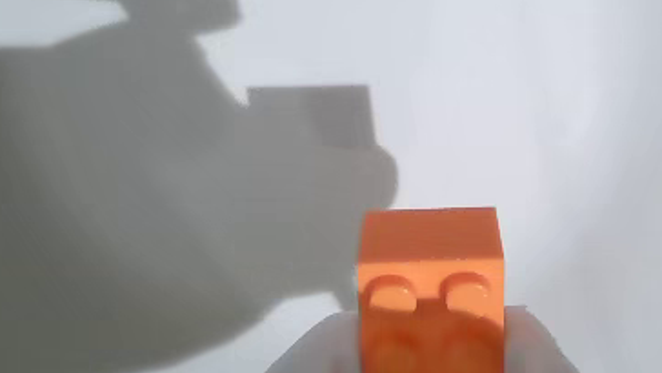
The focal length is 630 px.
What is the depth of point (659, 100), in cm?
11.5
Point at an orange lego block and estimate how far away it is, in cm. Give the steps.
Pixel: (453, 321)
Opposite edges: (360, 346), (502, 342)
Span in the image = sqrt((502 - 360)^2 + (346 - 342)^2) = 142 px
Real span ≈ 1.9 cm
Distance from the camera = focal length * real span / span in the image = 630 * 1.9 / 142 = 8.4 cm
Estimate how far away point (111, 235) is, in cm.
12.2
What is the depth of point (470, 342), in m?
0.084
